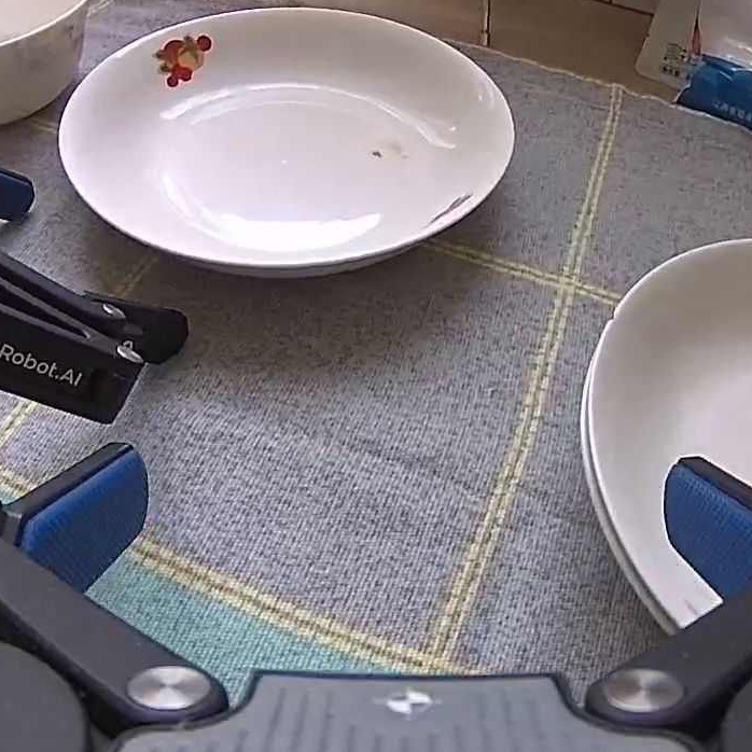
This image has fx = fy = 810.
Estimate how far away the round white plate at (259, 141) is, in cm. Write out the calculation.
Real span ~ 17.5 cm
Edges: (59, 141), (513, 141)
Apparent span = 513 - 59 = 454 px
Distance = focal length * real span / apparent span = 810 * 17.5 / 454 = 31.2 cm
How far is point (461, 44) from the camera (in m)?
0.427
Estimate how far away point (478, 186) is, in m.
0.295
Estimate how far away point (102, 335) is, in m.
0.196
